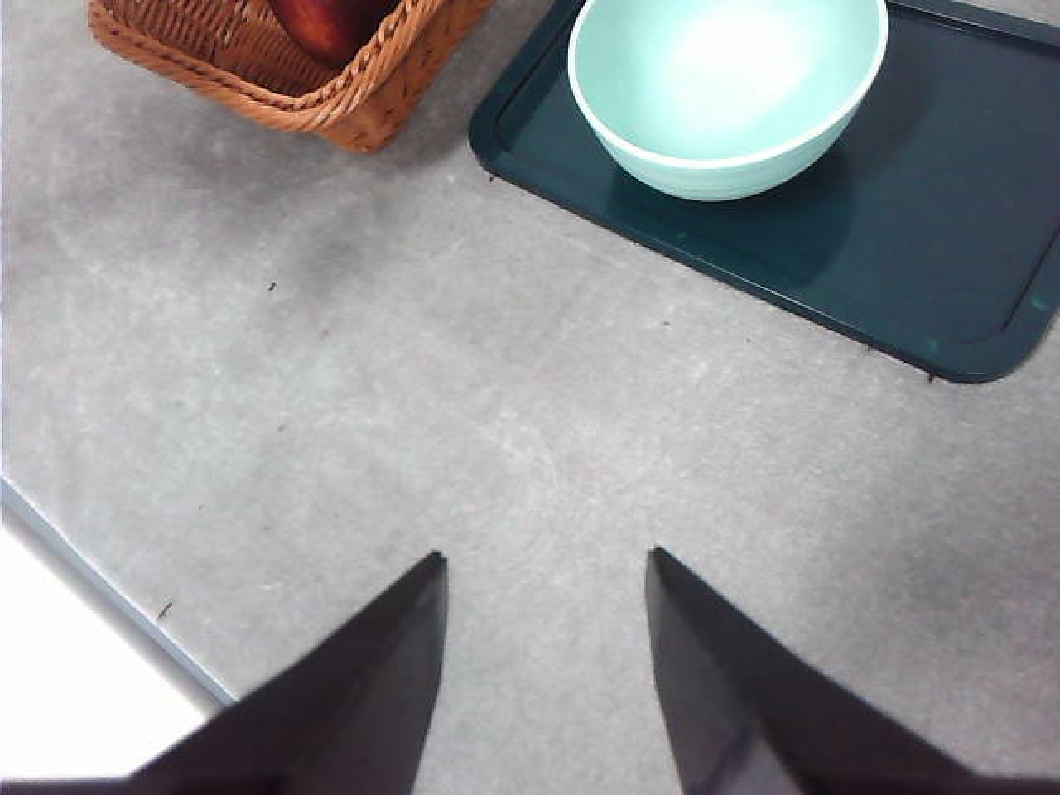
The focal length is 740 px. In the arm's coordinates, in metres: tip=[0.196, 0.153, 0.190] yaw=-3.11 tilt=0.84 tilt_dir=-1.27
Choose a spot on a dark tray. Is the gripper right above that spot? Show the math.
Dark tray: at (915, 244)
Spot straight below the gripper: (673, 665)
Gap right in the picture ≈ 0.106 m
Gap up in the picture ≈ 0.157 m
Picture right, in the arm's axes = (cos(yaw), sin(yaw)) = (cos(-3.11), sin(-3.11)) = (-1.000, -0.032)
Picture up, in the arm's axes = (-sin(yaw), cos(yaw)) = (0.032, -1.000)
Move = gap right × picture right + gap up × picture up = 0.106 × (-1.000, -0.032) + 0.157 × (0.032, -1.000) = (-0.101, -0.160) m
Target = tip + move = (0.196, 0.153) + (-0.101, -0.160) = (0.095, -0.007) m
Distance to move = √((-0.101)² + (-0.160)²) = 0.189 m
Lined up (within 0.02 m)? 0.189 ≥ 0.02, so no
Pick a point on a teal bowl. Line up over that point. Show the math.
Teal bowl: at (716, 98)
Spot straight below the gripper: (673, 665)
Gap right in the picture ≈ 0.037 m
Gap up in the picture ≈ 0.240 m
Picture right, in the arm's axes = (cos(yaw), sin(yaw)) = (cos(-3.11), sin(-3.11)) = (-1.000, -0.032)
Picture up, in the arm's axes = (-sin(yaw), cos(yaw)) = (0.032, -1.000)
Move = gap right × picture right + gap up × picture up = 0.037 × (-1.000, -0.032) + 0.240 × (0.032, -1.000) = (-0.029, -0.241) m
Target = tip + move = (0.196, 0.153) + (-0.029, -0.241) = (0.167, -0.088) m
Distance to move = √((-0.029)² + (-0.241)²) = 0.243 m
Already lined up (within 0.02 m)? 0.243 ≥ 0.02, so no
